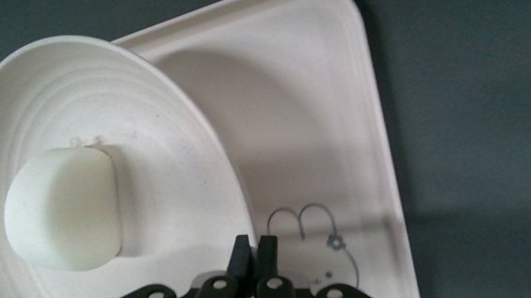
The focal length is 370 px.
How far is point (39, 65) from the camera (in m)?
0.159
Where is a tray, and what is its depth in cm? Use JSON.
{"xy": [327, 95], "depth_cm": 19.4}
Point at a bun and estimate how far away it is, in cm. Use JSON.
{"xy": [63, 208], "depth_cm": 15.2}
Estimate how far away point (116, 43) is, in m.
0.233
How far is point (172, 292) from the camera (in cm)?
11.5
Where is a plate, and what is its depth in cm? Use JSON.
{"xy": [185, 152], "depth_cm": 16.6}
